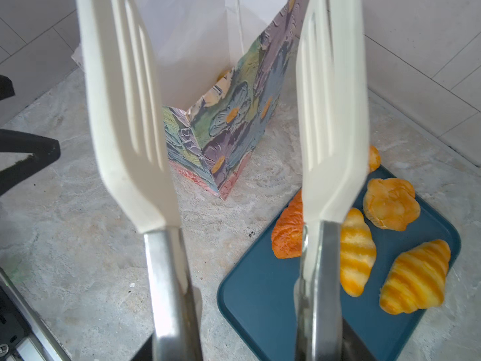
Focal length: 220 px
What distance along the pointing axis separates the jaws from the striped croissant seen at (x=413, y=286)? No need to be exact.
about 7 inches

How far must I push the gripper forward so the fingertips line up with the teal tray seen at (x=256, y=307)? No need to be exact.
about 7 inches

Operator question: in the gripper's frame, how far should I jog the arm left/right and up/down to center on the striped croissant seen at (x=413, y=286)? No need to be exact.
right 10 inches / down 8 inches

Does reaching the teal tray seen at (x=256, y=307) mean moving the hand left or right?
right

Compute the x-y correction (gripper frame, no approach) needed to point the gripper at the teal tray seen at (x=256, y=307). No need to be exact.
right 1 inch / down 10 inches

